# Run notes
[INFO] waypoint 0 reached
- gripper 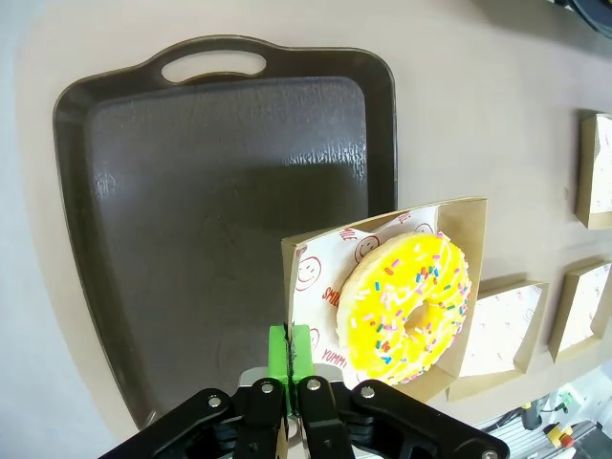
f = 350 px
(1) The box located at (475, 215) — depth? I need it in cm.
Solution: Roughly 19.3 cm
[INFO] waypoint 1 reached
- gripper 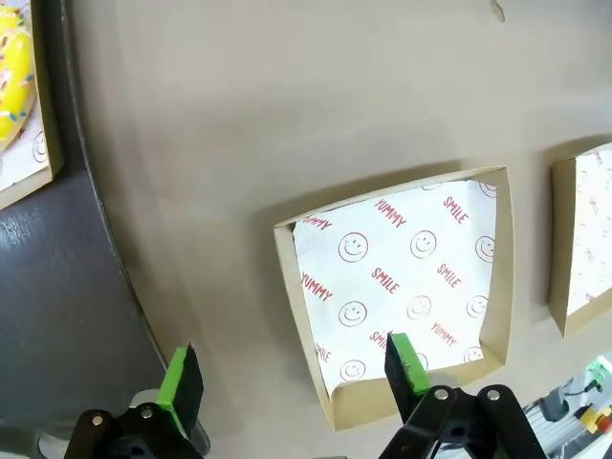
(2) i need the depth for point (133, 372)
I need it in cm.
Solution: Roughly 20.4 cm
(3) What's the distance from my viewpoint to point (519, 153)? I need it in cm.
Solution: Roughly 20.1 cm
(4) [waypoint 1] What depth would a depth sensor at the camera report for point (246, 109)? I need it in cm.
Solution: Roughly 17.4 cm
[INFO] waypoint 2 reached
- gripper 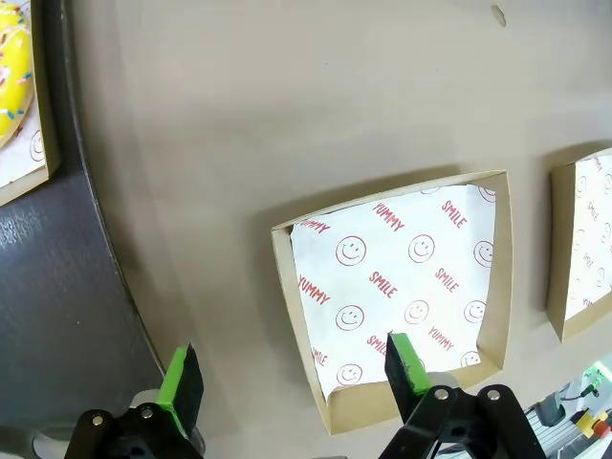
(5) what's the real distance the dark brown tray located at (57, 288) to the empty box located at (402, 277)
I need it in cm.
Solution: Roughly 21.9 cm
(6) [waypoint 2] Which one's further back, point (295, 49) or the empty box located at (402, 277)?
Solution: The empty box located at (402, 277)
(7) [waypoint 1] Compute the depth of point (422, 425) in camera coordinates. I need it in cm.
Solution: Roughly 7.8 cm
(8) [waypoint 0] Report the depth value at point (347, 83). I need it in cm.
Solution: Roughly 27.7 cm
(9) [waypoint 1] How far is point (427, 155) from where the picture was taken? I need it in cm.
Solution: Roughly 19.4 cm
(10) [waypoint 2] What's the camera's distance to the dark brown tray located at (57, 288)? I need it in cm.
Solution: Roughly 17.9 cm
